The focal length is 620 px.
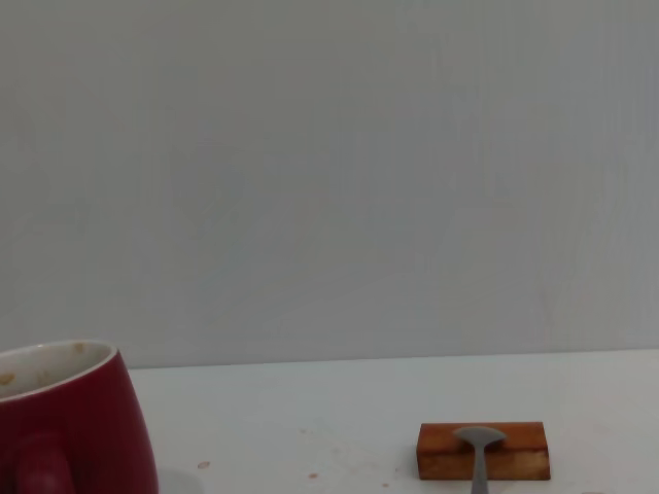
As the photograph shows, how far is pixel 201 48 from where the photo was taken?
17.33 inches

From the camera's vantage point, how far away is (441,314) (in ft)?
1.507

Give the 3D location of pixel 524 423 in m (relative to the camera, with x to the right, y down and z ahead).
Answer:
(0.094, 0.088, 0.314)

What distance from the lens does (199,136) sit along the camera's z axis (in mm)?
457

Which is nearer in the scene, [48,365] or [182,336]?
[48,365]

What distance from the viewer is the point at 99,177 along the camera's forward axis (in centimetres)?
47.9

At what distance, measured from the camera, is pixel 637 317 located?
0.435m

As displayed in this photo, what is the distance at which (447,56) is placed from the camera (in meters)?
0.415

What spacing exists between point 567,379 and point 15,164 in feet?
1.417

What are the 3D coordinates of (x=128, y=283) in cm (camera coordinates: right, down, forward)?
(-16.6, 2.8, 50.1)

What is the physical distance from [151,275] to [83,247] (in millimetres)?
59

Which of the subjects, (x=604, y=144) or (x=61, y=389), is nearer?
(x=61, y=389)

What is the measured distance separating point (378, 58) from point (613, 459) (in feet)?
0.918

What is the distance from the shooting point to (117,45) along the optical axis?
450mm

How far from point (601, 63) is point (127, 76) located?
325mm

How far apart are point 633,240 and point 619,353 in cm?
8.0

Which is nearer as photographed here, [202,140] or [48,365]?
[48,365]

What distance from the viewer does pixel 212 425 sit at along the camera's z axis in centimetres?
39.5

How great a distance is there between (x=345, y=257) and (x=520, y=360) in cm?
14.4

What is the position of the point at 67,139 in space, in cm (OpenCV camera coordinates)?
(-20.3, -8.2, 47.5)

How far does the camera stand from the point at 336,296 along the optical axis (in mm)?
471
